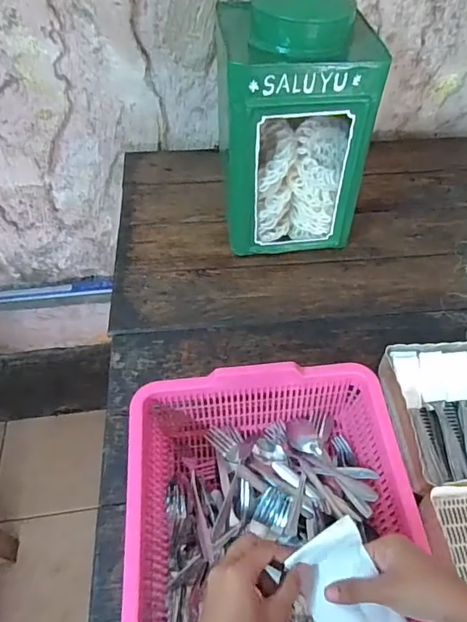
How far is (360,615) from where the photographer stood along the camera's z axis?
37.9 cm

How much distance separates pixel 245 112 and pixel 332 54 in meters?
0.161

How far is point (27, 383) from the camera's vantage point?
1552 mm

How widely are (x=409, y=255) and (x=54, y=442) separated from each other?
1.142 metres

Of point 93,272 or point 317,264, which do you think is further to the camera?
point 93,272

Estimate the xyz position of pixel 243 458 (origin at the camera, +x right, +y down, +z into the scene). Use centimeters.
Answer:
(1.4, 19.4, 60.4)

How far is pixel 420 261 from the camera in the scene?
0.855m

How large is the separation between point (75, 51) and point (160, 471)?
847mm

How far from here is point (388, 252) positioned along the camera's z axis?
87.6 centimetres

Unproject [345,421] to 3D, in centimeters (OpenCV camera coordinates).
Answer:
(15.9, 15.6, 64.2)

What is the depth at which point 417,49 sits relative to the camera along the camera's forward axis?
3.178 feet

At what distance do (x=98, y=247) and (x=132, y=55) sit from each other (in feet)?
1.880

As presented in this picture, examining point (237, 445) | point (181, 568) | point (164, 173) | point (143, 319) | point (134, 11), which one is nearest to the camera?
point (181, 568)

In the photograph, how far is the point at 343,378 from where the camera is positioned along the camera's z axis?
1.944 ft

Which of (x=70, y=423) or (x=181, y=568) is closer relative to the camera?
(x=181, y=568)

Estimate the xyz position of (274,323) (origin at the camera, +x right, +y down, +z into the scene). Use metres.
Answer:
(0.070, 0.022, 0.783)

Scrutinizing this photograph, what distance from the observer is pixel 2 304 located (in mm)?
1404

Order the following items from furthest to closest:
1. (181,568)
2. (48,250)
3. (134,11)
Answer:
(48,250)
(134,11)
(181,568)

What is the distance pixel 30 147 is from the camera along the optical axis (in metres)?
1.121

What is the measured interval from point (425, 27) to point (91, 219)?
36.74 inches

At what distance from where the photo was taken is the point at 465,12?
0.918 metres

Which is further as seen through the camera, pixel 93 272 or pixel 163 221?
pixel 93 272

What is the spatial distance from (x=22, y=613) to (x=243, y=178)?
1142 mm
